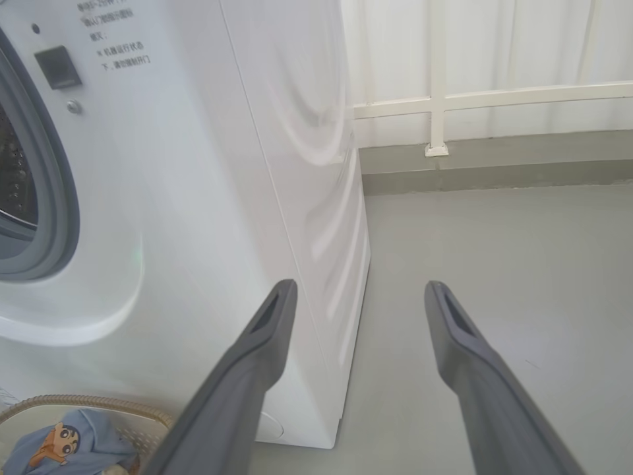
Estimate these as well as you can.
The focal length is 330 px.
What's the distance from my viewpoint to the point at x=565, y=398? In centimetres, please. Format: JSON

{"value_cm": 40.0}

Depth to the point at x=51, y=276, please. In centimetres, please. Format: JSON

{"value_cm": 34.3}

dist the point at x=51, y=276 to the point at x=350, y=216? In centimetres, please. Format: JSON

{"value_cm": 38.5}

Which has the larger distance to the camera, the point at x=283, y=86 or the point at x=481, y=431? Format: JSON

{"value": "point at x=283, y=86"}

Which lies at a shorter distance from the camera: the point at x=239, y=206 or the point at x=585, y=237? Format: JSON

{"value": "point at x=239, y=206"}

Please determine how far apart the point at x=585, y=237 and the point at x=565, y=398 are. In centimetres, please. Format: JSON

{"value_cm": 44.5}

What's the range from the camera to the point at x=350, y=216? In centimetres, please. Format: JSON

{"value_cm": 54.2}

